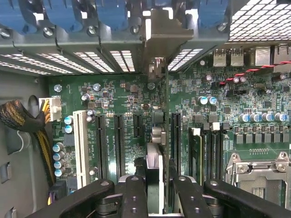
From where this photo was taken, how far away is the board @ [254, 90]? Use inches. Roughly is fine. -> 8 in.
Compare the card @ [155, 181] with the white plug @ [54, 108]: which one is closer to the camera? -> The card.
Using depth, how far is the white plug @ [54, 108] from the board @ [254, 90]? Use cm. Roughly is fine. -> 21 cm.
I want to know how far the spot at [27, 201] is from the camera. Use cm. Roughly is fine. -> 16 cm.
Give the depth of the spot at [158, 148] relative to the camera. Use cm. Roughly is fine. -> 14 cm.
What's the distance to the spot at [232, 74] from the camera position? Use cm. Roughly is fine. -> 20 cm.
